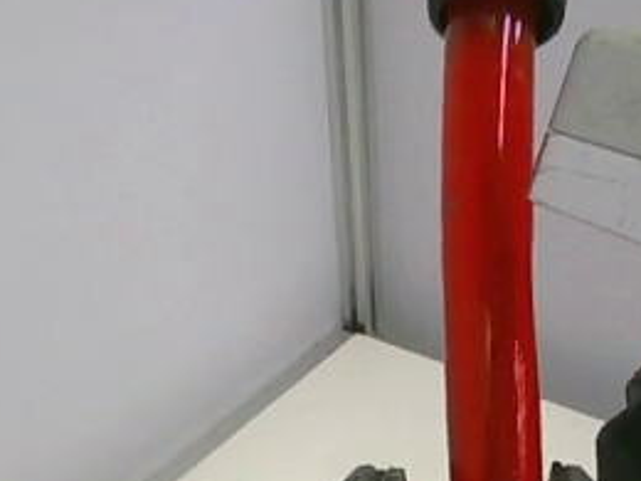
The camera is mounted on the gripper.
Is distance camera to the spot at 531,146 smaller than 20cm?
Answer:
yep
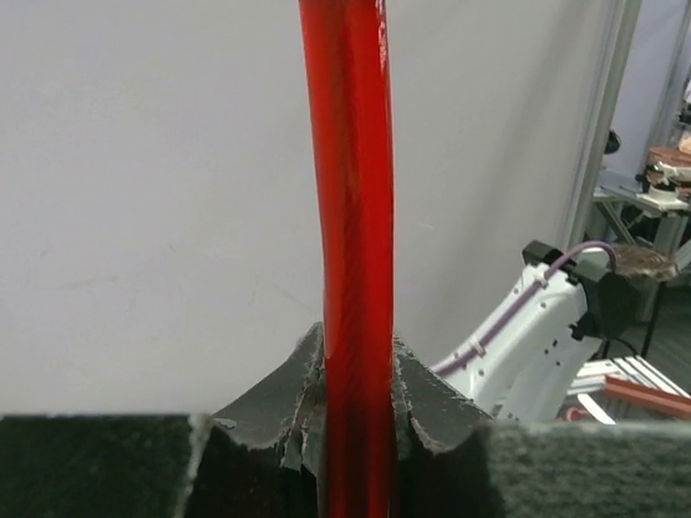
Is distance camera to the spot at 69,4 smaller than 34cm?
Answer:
nope
